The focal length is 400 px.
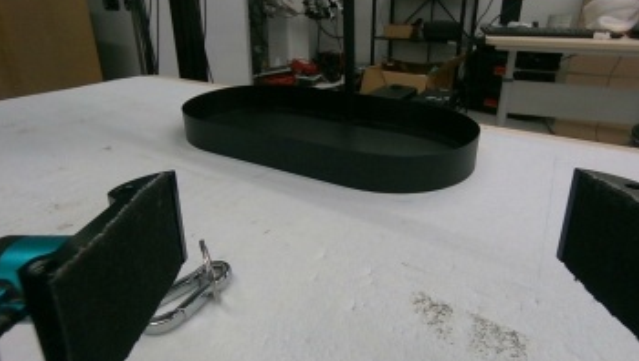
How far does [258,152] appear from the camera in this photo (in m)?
0.334

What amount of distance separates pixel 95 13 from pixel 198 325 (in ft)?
8.052

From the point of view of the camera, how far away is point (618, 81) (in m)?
1.869

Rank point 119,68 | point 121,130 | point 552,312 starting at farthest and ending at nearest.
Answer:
point 119,68
point 121,130
point 552,312

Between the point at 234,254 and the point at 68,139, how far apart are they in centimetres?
28.4

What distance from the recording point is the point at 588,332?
0.556ft

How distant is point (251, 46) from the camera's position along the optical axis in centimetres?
283.9

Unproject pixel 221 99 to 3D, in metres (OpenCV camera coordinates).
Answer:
(-0.113, -0.094, 0.459)

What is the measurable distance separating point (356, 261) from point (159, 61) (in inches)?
64.18

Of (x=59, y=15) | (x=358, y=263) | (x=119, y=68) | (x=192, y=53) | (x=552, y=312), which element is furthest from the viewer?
(x=119, y=68)

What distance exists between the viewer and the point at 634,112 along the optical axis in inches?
61.43

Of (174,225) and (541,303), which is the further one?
(541,303)

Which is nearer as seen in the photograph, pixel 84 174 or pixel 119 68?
pixel 84 174

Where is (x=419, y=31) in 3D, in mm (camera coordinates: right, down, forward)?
(718, -1074, 2810)

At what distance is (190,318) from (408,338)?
0.096m

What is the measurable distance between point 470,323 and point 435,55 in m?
3.148

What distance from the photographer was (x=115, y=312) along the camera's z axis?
0.065m

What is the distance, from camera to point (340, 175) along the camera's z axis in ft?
0.979

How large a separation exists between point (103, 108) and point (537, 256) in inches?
20.06

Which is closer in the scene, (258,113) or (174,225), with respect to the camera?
(174,225)

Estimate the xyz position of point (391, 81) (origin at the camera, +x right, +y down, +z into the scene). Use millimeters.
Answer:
(451, -623, 2454)

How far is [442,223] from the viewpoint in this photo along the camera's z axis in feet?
0.824

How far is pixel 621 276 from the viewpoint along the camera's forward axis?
0.240 ft
